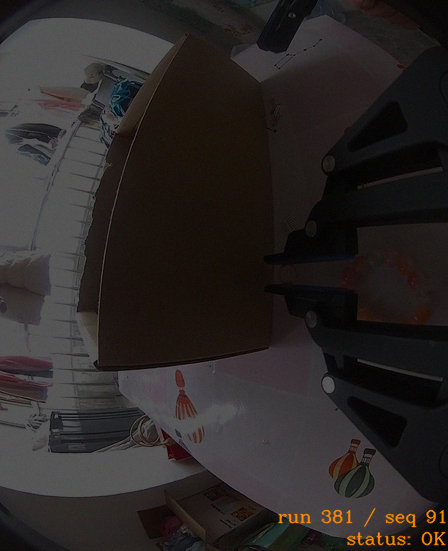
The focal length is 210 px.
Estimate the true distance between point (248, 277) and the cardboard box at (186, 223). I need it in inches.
2.0
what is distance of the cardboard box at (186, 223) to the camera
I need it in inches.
3.8
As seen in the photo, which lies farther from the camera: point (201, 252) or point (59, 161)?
point (59, 161)
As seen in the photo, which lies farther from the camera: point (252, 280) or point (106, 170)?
point (106, 170)
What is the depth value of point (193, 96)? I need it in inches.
4.0
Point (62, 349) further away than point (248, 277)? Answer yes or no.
Yes.
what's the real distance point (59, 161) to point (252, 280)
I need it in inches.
86.1
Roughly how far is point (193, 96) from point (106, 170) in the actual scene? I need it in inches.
8.7
